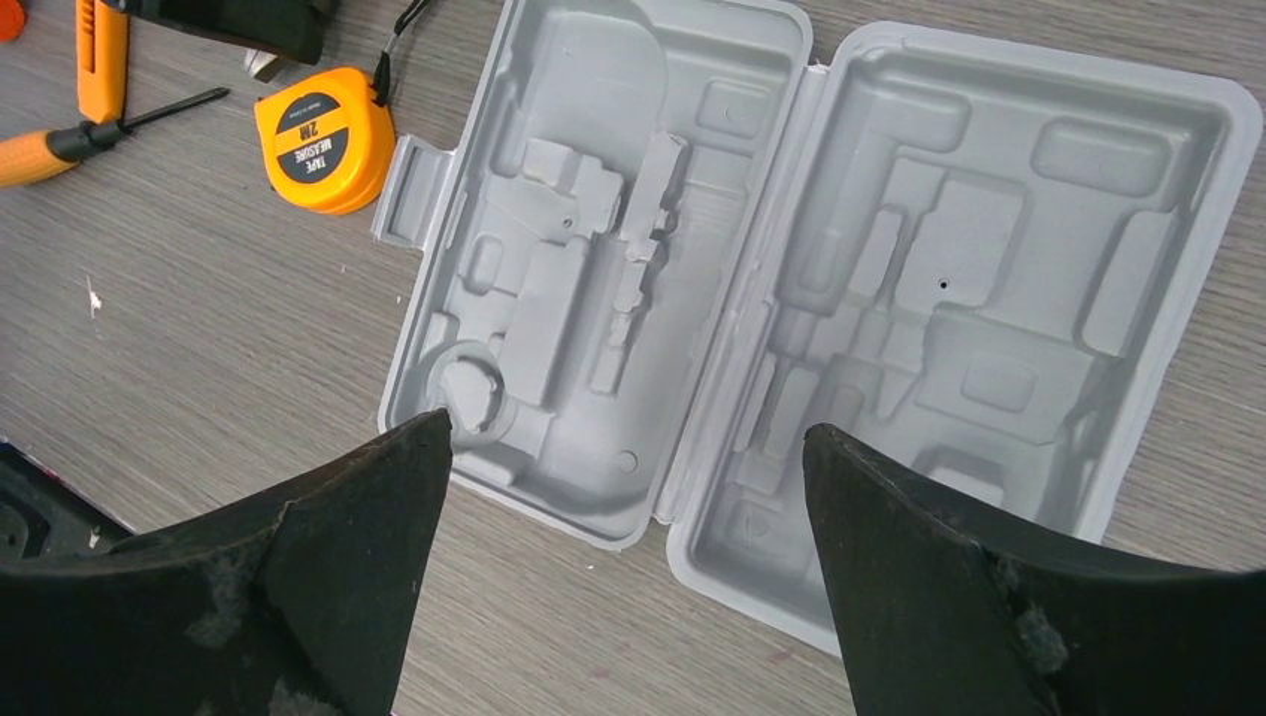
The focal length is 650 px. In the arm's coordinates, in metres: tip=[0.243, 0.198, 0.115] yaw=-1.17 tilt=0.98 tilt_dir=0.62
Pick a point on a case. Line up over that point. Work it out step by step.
Case: at (753, 245)
Going straight down, the gripper lands at: (701, 423)
Offset right in the image ≈ 0.019 m
Offset up in the image ≈ 0.061 m
Image right, in the arm's axes = (cos(yaw), sin(yaw)) = (cos(-1.17), sin(-1.17)) = (0.390, -0.921)
Image up, in the arm's axes = (-sin(yaw), cos(yaw)) = (0.921, 0.390)
Move = offset right * image right + offset up * image up = 0.019 * (0.390, -0.921) + 0.061 * (0.921, 0.390) = (0.064, 0.006) m
Goal = tip + move = (0.243, 0.198) + (0.064, 0.006) = (0.307, 0.204) m
Distance to move = sqrt(0.064^2 + 0.006^2) = 0.064 m
Lined up already (within 0.02 m)? 0.064 >= 0.02, so no
